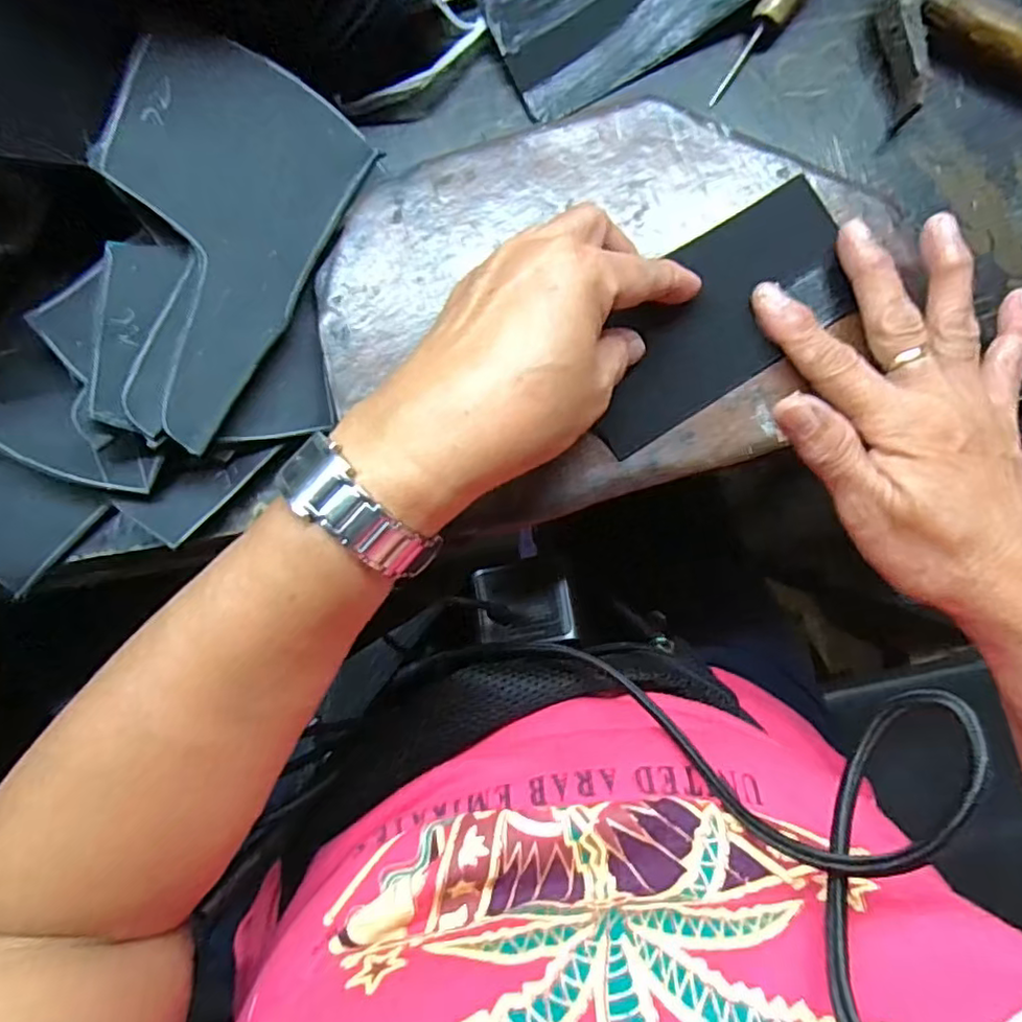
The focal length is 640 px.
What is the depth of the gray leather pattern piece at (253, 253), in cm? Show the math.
Opposite edges: (337, 110), (167, 437)
True span ≈ 15.2 cm
Span in pixels = √((337 - 167)² + (437 - 110)²) = 369 px
Depth = focal length × true span / span in pixels = 640 × 15.2 / 369 = 26.4 cm
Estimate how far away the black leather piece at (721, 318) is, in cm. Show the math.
Opposite edges: (594, 429), (843, 271)
True span ≈ 13.3 cm
Span in pixels = √((843 - 594)² + (429 - 271)²) = 295 px
Depth = focal length × true span / span in pixels = 640 × 13.3 / 295 = 28.9 cm
